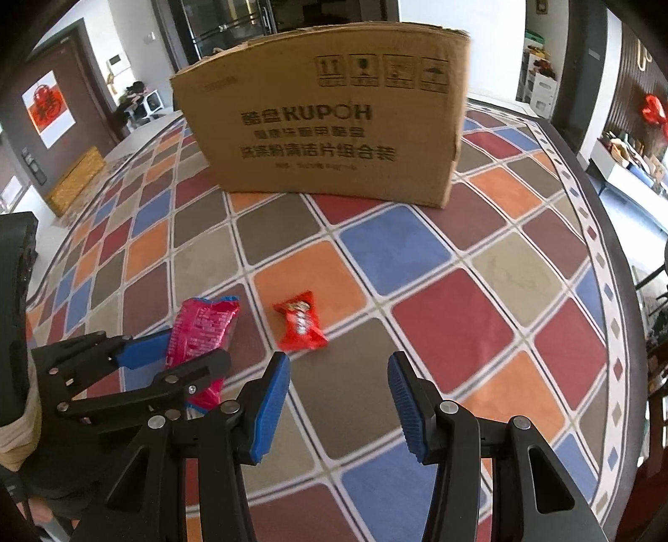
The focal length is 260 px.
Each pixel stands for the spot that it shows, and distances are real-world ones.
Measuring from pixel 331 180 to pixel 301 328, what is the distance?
13.2 centimetres

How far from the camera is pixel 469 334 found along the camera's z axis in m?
0.146

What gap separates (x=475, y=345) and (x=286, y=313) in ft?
0.407

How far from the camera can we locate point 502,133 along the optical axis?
29.4 cm

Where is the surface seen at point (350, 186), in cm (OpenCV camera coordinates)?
(1.4, -7.3, 21.7)

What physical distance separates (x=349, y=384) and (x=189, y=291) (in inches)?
5.99

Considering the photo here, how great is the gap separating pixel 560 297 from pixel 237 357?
0.812ft

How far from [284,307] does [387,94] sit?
15.2cm

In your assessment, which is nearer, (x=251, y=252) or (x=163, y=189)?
(x=251, y=252)

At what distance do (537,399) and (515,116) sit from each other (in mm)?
494

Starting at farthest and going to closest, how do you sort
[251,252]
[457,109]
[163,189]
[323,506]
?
[163,189] > [251,252] > [457,109] > [323,506]

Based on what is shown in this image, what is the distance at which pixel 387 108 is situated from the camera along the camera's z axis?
0.144 metres

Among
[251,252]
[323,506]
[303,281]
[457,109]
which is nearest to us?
[323,506]

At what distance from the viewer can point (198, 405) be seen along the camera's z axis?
13.1 centimetres

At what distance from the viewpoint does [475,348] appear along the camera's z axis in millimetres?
141

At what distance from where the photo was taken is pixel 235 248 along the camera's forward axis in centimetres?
21.5

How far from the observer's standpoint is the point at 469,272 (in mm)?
171

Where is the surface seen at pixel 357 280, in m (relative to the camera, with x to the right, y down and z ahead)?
(0.016, 0.007, 0.180)

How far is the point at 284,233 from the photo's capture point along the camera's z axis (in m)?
0.216

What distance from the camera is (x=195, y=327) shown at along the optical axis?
149 mm

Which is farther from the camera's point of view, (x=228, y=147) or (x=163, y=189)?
(x=163, y=189)

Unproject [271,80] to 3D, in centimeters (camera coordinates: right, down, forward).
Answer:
(-4.4, -13.4, 14.2)

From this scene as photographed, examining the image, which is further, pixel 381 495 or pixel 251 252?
pixel 251 252
